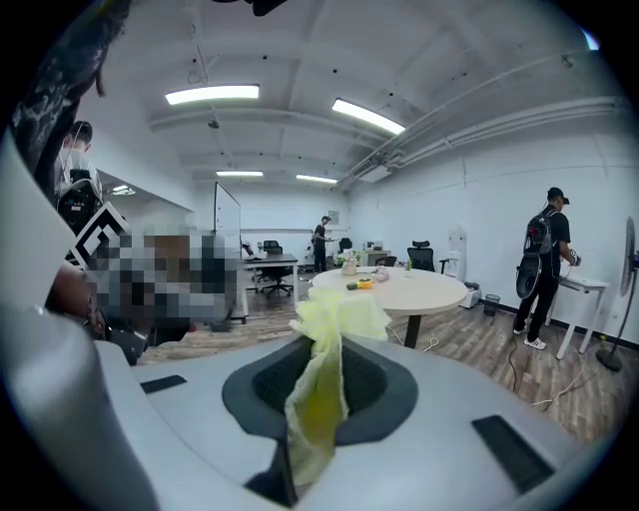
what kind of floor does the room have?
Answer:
wood-look planks
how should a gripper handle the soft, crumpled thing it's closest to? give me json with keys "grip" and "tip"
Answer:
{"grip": "pinch a bunched-up fold gently", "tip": "lift it slowly so the loose end doesn't snag"}
Tell me the distance between pixel (251, 263) and pixel (283, 344). Give it in centimeters.
Answer:
206 cm
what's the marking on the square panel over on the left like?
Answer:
black and white blocky pattern
Now find how far the cloth seen at (327, 354) is from the fan seen at (365, 282). Give it in centimeters.
Answer:
75 cm
What's the camera depth reading for the fan seen at (365, 282) (centimeters)?
Answer:
80 cm
Distance of pixel (198, 162) relative to pixel (459, 233) (centimeters)?
Answer:
664 cm
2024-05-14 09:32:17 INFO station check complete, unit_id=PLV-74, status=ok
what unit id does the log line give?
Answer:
the unit id in the log is PLV-74.
